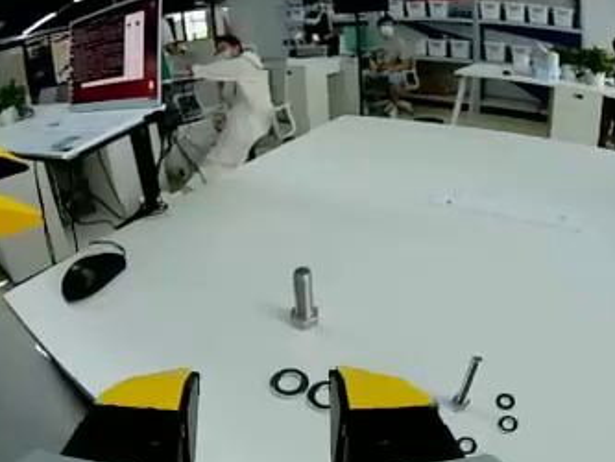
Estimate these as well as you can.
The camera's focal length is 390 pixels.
Which of these is closer to the viewer: the thin bolt at (468, 379) or the black mouse at (91, 272)?
thin bolt

Depth estimate for the stud at (305, 296), please. Give it in inches.
16.0

which of the spot at (48, 206) and the washers at (301, 389) does the camera see from farther away
spot at (48, 206)

